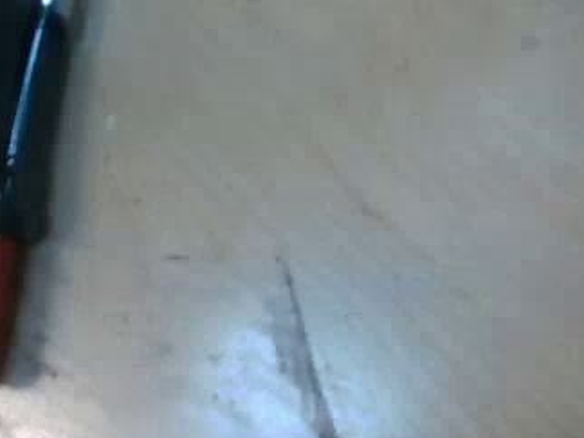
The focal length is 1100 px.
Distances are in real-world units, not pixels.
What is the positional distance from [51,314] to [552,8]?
175 mm

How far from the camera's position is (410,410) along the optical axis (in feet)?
1.039

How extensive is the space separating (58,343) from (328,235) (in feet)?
0.291

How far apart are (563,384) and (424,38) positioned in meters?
0.110

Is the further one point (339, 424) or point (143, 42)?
point (143, 42)

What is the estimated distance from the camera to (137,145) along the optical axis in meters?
0.341

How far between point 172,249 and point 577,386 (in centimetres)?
12.5

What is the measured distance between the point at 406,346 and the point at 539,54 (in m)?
0.095

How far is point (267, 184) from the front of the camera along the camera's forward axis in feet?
1.096

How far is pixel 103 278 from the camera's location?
334mm

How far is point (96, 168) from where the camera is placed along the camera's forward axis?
1.119ft

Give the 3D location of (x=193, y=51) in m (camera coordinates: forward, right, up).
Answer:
(0.345, -0.030, 0.052)

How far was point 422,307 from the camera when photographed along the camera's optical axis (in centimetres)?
32.2

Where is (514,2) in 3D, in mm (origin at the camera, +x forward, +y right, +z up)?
(336, 66, 64)

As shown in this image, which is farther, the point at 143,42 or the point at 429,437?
the point at 143,42

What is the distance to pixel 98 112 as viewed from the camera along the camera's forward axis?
345 mm

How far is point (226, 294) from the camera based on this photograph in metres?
0.329

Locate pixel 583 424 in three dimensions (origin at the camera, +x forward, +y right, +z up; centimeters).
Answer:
(31.1, 8.2, -5.8)

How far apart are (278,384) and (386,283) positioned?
0.044 metres

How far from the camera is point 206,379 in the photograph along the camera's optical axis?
1.066ft
